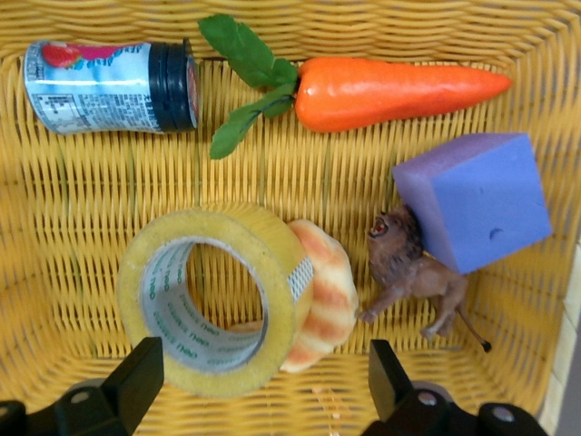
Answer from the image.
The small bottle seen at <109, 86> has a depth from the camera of 18 cm.
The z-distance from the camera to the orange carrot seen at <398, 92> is 20 cm.
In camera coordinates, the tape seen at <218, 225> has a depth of 19 cm.
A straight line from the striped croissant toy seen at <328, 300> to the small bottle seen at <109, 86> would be 18 cm long.
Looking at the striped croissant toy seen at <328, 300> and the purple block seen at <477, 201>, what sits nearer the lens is the purple block.
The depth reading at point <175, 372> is 21 cm.
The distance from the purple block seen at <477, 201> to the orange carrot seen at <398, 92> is 8 cm.
